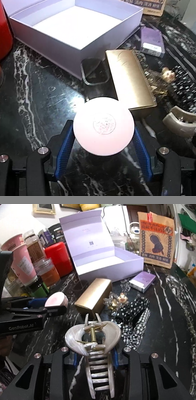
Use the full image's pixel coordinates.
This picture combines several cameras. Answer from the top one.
Looking at the pink compact located at column 104, row 129, how wide is it?
1. 2.2 centimeters
2. 4.8 centimeters
-> 2
Length of the straight line joining the open box located at column 75, row 27 and the counter located at column 34, row 93?
1. 30.8 centimeters
2. 18.8 centimeters
-> 2
